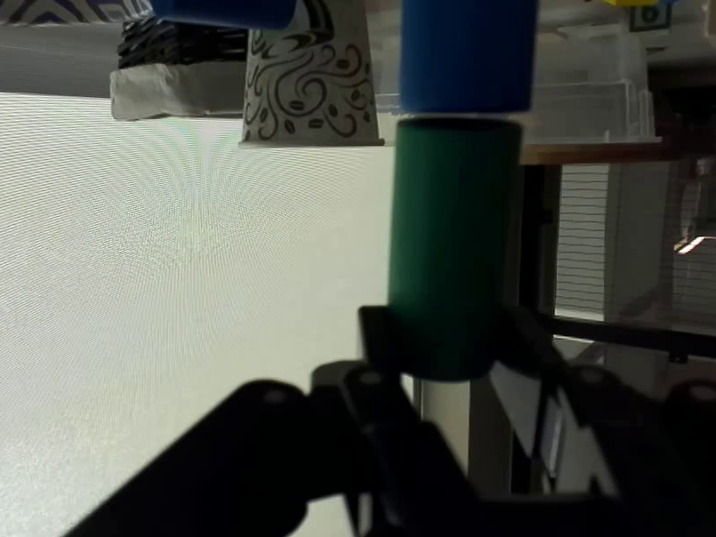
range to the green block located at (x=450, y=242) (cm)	14.5
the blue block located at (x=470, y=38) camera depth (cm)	13.6
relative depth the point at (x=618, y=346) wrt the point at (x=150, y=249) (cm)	63.3
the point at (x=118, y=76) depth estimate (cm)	50.8
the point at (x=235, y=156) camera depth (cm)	84.6
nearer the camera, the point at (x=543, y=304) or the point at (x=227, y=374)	point at (x=227, y=374)
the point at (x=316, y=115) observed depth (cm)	35.5
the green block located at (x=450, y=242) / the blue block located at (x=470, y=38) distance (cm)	4.2
